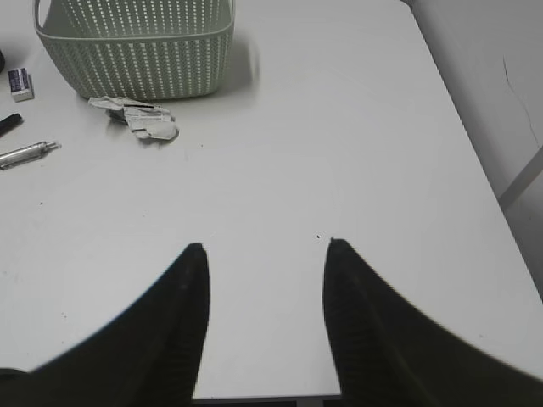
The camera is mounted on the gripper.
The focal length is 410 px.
Query: Would panning the wrist camera slightly right bring the black pen at <13, 120> nearer the image centre?
A: yes
B: no
Result: B
Query: If someone blew on the black pen at <13, 120> from the side facing the middle of the photo, which way would it drift in the image, right or left?
A: left
B: right
Result: A
Query: To centre the basket at <140, 50> in a zoomed-in view, which direction should the image itself be dragged, right or left?
A: left
B: right
Result: B
